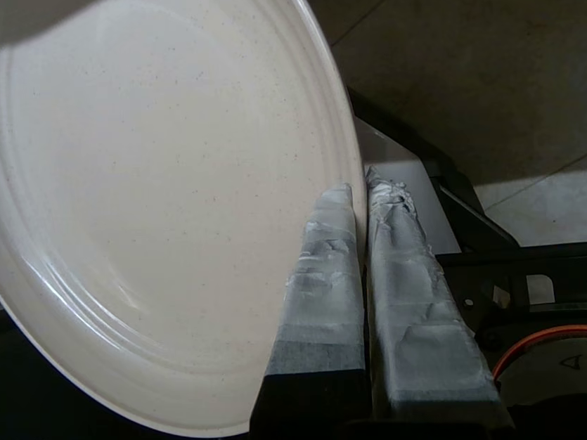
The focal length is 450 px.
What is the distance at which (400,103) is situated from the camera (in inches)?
27.10

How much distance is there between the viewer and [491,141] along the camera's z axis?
639 mm

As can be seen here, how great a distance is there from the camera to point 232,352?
212 mm

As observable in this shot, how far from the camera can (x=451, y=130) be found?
66.3 centimetres

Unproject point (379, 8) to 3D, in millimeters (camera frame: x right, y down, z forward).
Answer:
(131, -317, 660)

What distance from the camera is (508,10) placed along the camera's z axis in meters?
0.577

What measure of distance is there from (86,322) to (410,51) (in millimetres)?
587

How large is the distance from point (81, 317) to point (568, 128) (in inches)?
24.41

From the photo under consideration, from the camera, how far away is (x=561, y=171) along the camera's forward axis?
603 mm

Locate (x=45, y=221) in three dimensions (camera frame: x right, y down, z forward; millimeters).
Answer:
(-133, 1, 248)

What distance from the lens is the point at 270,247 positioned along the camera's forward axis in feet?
0.615

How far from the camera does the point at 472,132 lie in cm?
64.9

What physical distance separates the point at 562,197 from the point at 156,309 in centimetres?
59.7

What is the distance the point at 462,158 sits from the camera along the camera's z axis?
2.185 feet

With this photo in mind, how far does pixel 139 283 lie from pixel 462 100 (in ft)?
1.839

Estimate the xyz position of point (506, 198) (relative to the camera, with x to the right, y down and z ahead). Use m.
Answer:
(0.322, -0.033, 0.653)

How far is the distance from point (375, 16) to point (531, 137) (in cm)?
29.1
